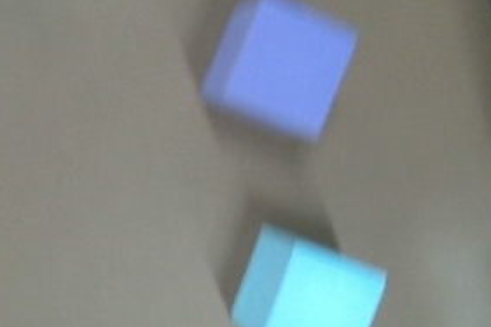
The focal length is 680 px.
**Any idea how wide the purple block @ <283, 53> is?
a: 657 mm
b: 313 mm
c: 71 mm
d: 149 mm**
c

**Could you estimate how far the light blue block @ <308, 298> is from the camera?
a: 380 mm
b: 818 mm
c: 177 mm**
a

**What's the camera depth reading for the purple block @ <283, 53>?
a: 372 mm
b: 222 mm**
a

